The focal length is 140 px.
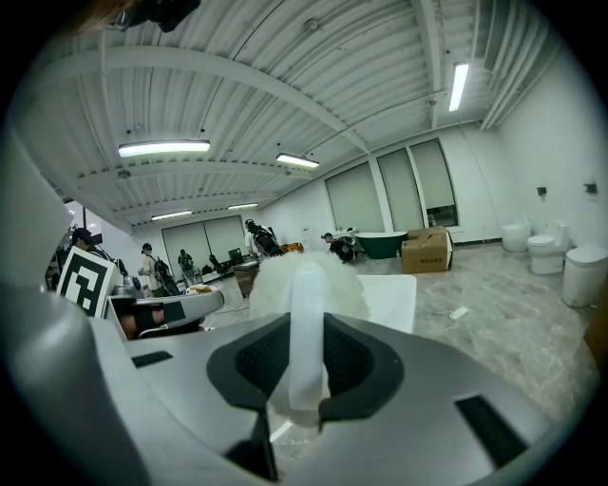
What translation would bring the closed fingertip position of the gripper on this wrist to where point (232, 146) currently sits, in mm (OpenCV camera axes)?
(-1313, -1768, 1969)

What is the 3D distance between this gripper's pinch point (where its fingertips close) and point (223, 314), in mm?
2892

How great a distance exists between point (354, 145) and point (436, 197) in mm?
2359

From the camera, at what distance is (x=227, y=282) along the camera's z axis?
14.683 ft

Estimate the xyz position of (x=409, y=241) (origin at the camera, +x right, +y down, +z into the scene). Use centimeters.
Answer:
(188.3, -4.8, 232.6)

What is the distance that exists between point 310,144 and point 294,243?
399.7 centimetres

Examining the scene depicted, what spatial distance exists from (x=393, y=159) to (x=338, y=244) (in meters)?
2.612

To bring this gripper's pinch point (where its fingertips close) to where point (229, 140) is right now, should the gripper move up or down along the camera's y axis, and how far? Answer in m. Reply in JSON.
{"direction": "up", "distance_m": 1.763}

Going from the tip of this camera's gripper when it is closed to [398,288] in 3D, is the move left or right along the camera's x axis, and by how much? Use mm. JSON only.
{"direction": "right", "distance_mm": 787}

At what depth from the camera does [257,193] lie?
495.7 cm

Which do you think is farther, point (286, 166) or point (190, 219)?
point (190, 219)

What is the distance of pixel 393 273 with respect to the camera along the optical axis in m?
2.318

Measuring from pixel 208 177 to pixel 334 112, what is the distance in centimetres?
297.5

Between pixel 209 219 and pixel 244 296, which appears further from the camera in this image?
pixel 209 219

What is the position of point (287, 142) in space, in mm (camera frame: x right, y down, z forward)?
(-398, -2007, 2490)

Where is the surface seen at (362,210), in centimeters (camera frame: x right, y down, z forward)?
(158.5, -98.1, 395.1)

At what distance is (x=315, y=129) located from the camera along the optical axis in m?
2.266

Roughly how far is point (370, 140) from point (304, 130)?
5.932 ft

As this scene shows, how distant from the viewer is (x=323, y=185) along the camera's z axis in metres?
4.528

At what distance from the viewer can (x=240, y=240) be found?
6364mm

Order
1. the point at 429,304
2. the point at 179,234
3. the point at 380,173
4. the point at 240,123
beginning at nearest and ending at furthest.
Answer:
the point at 429,304 → the point at 240,123 → the point at 380,173 → the point at 179,234

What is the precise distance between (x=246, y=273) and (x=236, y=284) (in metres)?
2.026

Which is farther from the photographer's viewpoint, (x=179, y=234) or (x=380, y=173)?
(x=179, y=234)

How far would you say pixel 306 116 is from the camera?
184.9 cm

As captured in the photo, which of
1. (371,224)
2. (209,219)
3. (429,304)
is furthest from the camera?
(209,219)

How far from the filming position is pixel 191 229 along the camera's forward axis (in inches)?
193.94

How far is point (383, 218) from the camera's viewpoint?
3557 mm
